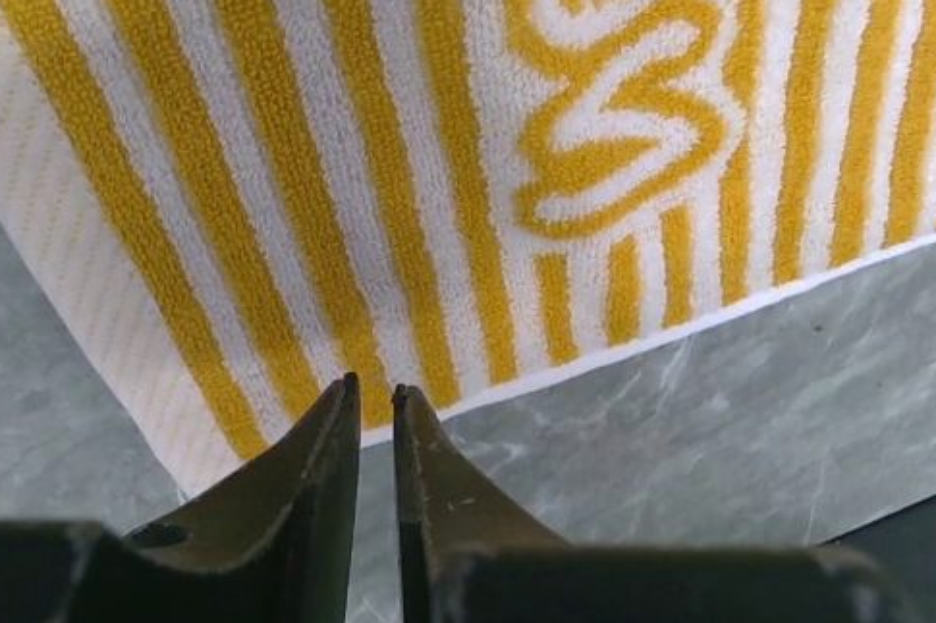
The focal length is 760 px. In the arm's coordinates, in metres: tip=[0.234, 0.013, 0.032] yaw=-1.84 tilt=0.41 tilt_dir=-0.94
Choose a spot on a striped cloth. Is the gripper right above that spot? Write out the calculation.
Striped cloth: pixel (471, 120)
Going straight down, the gripper lands at: (351, 331)
Offset right in the image ~ 0.024 m
Offset up in the image ~ 0.048 m
Image right, in the arm's axes = (cos(yaw), sin(yaw)) = (cos(-1.84), sin(-1.84)) = (-0.266, -0.964)
Image up, in the arm's axes = (-sin(yaw), cos(yaw)) = (0.964, -0.266)
Move = offset right * image right + offset up * image up = 0.024 * (-0.266, -0.964) + 0.048 * (0.964, -0.266) = (0.040, -0.036) m
Target = tip + move = (0.234, 0.013) + (0.040, -0.036) = (0.274, -0.023) m
Distance to move = sqrt(0.040**2 + (-0.036)**2) = 0.054 m
Lined up (within 0.02 m)? 0.054 >= 0.02, so no
